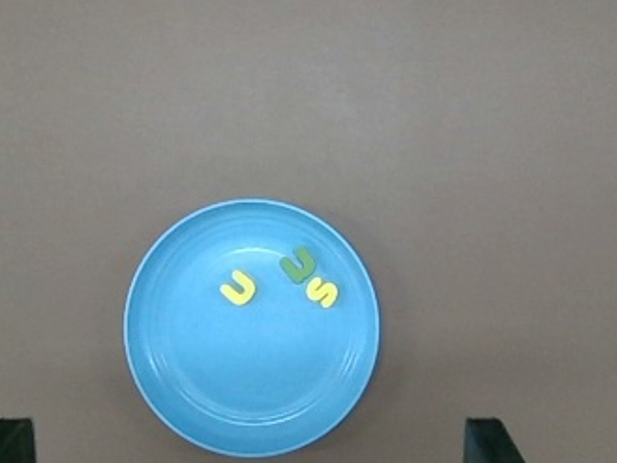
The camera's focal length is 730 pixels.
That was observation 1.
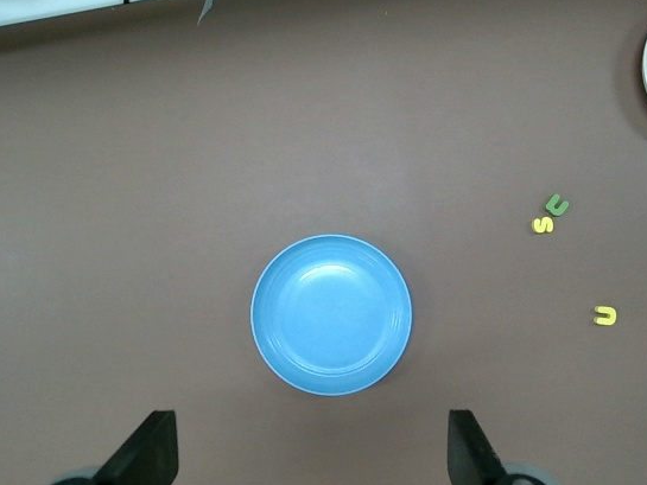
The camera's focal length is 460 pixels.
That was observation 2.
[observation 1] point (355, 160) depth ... 23.2 inches.
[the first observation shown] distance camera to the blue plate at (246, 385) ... 23.2 inches.
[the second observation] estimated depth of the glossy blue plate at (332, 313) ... 22.9 inches.
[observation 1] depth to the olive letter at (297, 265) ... 23.0 inches.
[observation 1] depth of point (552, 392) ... 23.4 inches.
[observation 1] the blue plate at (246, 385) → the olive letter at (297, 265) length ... 4.0 inches.
